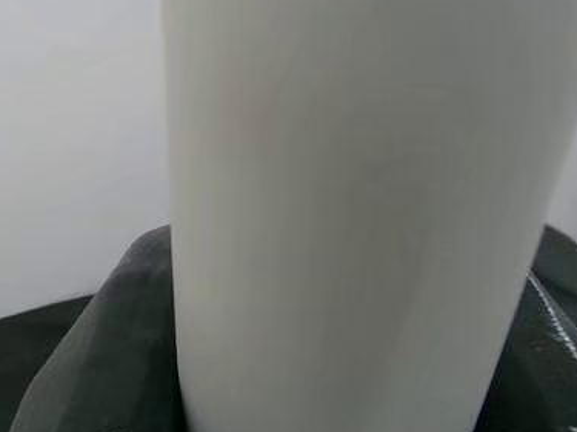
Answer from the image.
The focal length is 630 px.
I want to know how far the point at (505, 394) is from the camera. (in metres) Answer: 0.061
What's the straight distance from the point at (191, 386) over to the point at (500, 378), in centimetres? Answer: 3.0
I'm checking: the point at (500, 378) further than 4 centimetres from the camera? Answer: yes
